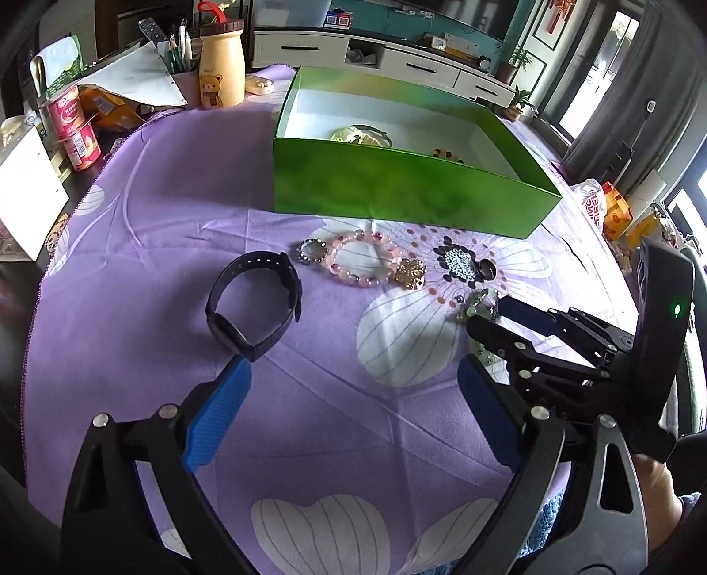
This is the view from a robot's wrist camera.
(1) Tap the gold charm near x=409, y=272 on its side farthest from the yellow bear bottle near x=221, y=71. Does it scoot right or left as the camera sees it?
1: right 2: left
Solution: 2
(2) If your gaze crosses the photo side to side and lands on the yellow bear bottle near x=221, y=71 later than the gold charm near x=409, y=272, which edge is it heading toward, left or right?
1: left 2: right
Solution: 1
